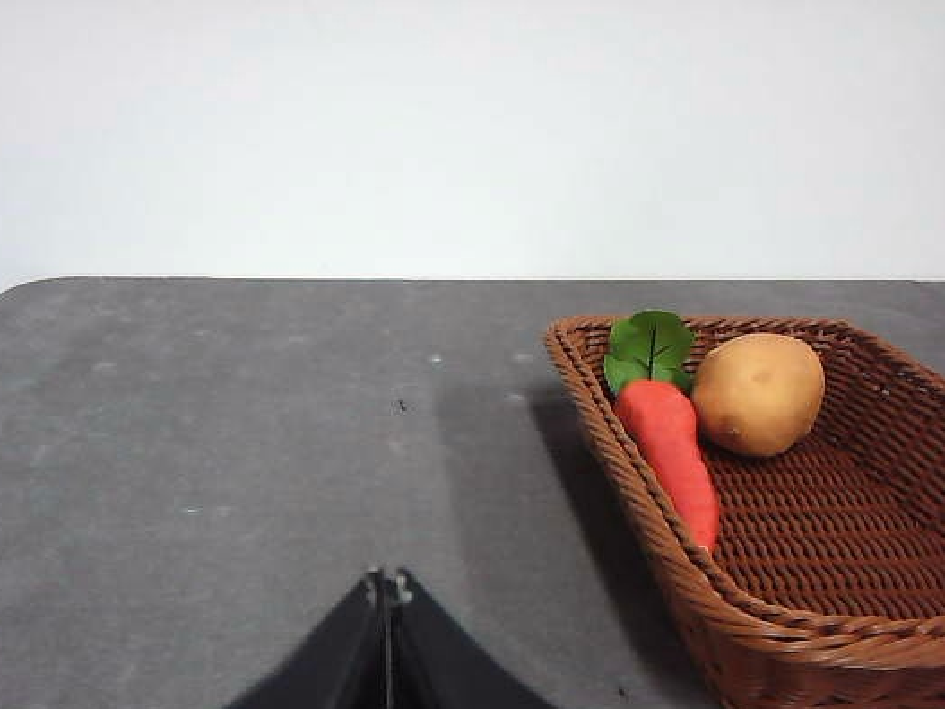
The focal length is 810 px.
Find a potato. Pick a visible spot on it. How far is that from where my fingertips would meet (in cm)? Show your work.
Where the fingertips would meet: at (387, 596), depth ≈ 13.3 cm
Potato: at (755, 393), depth ≈ 41.2 cm
Ahead = object depth - fingertip depth = 41.2 - 13.3 = 27.9 cm
Right of the fingertips ≈ 18.5 cm
Down from the fingertips ≈ -4.6 cm
Distance = √(ahead² + right² + down²) = √(27.9² + 18.5² + (-4.6)²) = 33.8 cm
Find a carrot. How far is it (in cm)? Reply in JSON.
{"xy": [667, 453], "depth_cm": 38.6}
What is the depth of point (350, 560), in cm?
37.2
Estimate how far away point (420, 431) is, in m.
0.49
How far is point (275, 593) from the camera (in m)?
0.35
